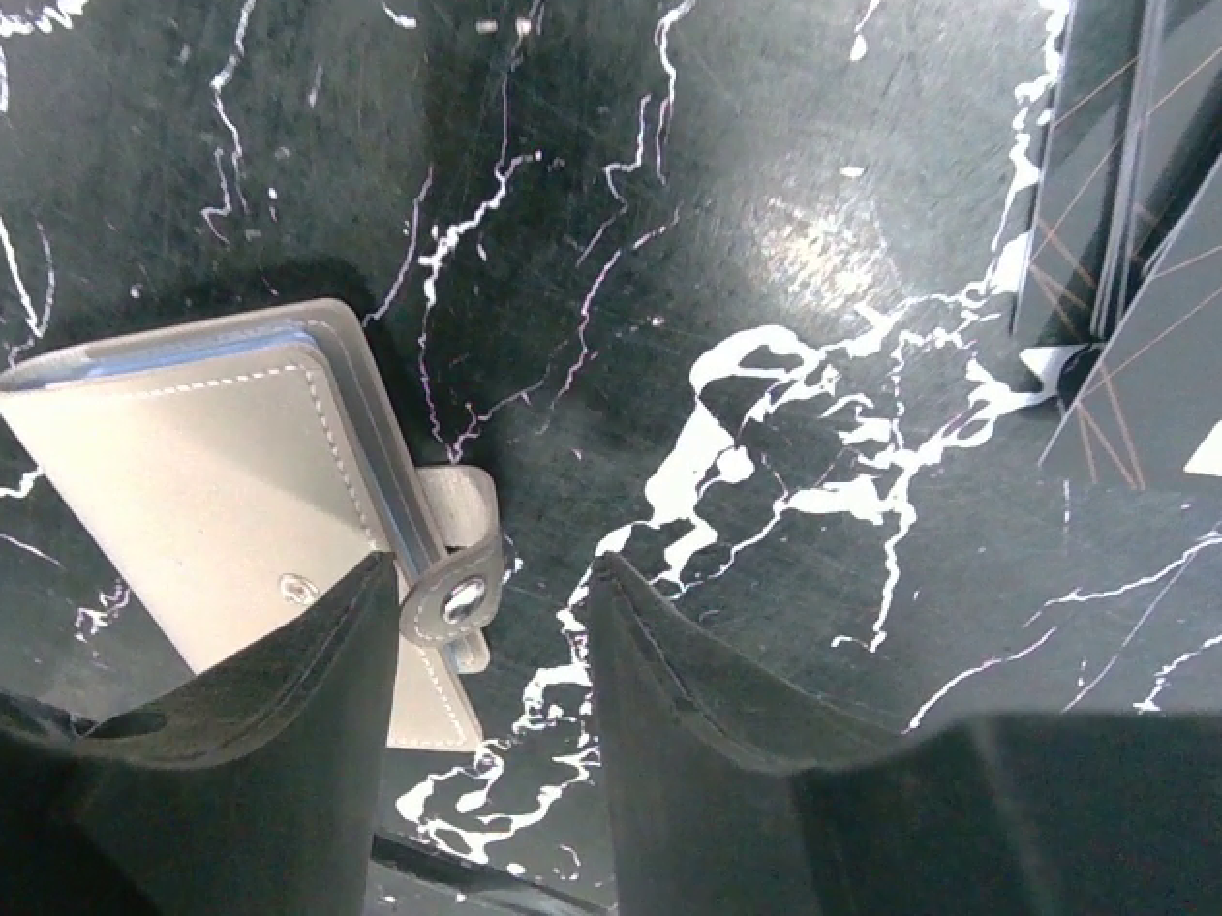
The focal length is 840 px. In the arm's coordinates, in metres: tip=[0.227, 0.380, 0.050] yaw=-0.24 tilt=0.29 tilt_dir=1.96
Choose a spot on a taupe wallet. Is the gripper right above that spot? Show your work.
Taupe wallet: at (206, 430)
Going straight down, the gripper lands at: (516, 462)
Gap right in the image ≈ -0.052 m
Gap up in the image ≈ 0.019 m
Image right, in the arm's axes = (cos(yaw), sin(yaw)) = (cos(-0.24), sin(-0.24)) = (0.971, -0.238)
Image up, in the arm's axes = (-sin(yaw), cos(yaw)) = (0.238, 0.971)
Move = gap right × image right + gap up × image up = -0.052 × (0.971, -0.238) + 0.019 × (0.238, 0.971) = (-0.046, 0.031) m
Target = tip + move = (0.227, 0.380) + (-0.046, 0.031) = (0.181, 0.411) m
Distance to move = √((-0.046)² + 0.031²) = 0.055 m
Lined up (within 0.02 m)? 0.055 ≥ 0.02, so no
